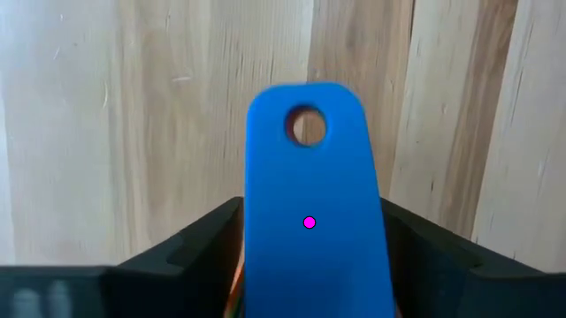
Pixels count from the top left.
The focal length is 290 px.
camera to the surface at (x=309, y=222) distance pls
2.8 inches
